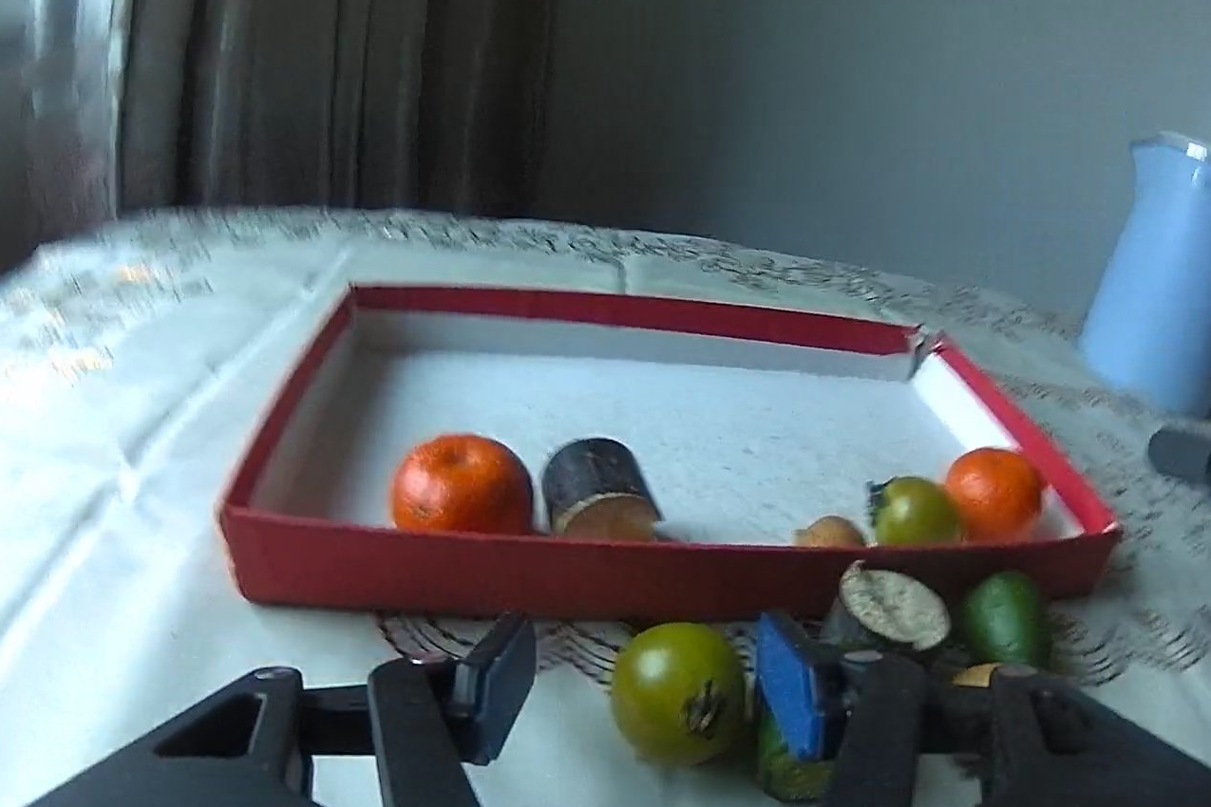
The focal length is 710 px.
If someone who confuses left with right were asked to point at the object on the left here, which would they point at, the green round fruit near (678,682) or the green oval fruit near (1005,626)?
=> The green oval fruit
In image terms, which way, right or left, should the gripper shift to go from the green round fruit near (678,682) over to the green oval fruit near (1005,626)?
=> Right
